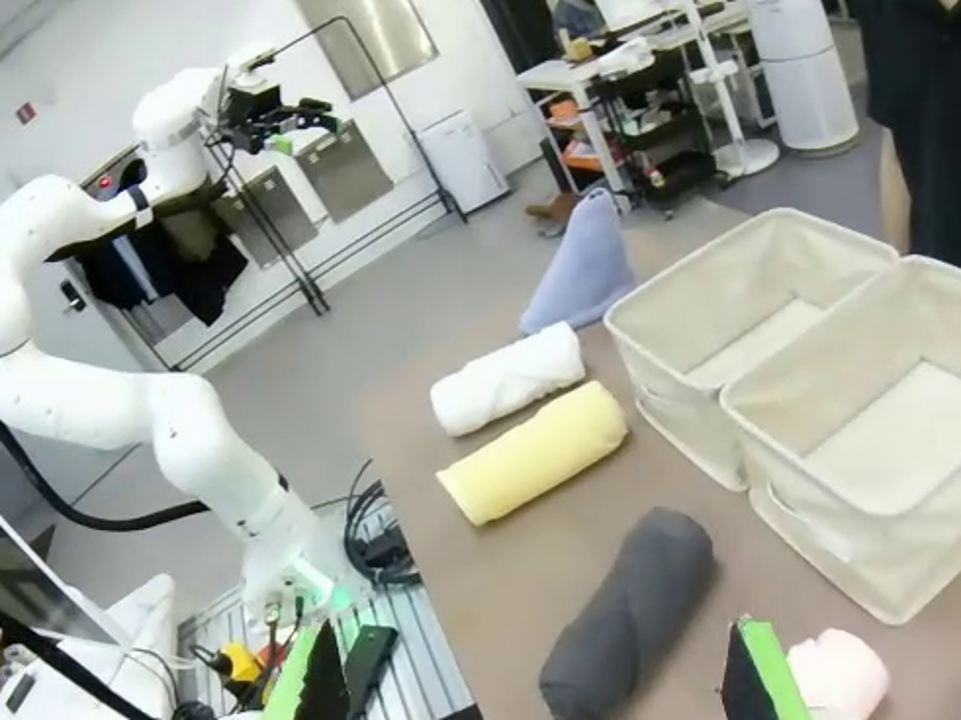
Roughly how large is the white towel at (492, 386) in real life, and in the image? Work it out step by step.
Actual size ≈ 21.2 cm
Edges: (435, 413), (578, 346)
Size in the image = √((578 − 435)² + (413 − 346)²) = 158 px
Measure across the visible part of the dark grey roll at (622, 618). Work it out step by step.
Actual size ≈ 7.9 cm
Edges: (593, 599), (668, 649)
Size in the image = √((668 − 593)² + (649 − 599)²) = 90 px
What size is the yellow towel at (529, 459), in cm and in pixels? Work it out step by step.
Actual size ≈ 21.2 cm
Edges: (458, 504), (618, 404)
Size in the image = √((618 − 458)² + (504 − 404)²) = 189 px
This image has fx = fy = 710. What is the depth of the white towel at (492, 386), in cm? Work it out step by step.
Distance = focal length × actual size / size in the image = 710 × 21.2 / 158 = 95.3 cm
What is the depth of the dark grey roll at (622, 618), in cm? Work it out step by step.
Distance = focal length × actual size / size in the image = 710 × 7.9 / 90 = 62.3 cm
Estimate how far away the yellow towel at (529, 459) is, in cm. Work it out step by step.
Distance = focal length × actual size / size in the image = 710 × 21.2 / 189 = 79.6 cm
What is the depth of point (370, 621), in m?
1.017
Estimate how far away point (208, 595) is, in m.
2.435
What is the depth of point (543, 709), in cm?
62.6
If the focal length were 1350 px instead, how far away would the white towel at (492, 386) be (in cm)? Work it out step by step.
Distance = focal length × actual size / size in the image = 1350 × 21.2 / 158 = 181.1 cm
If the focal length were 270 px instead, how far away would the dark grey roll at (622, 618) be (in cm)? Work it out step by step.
Distance = focal length × actual size / size in the image = 270 × 7.9 / 90 = 23.7 cm
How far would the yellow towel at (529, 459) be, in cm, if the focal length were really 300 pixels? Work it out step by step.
Distance = focal length × actual size / size in the image = 300 × 21.2 / 189 = 33.7 cm
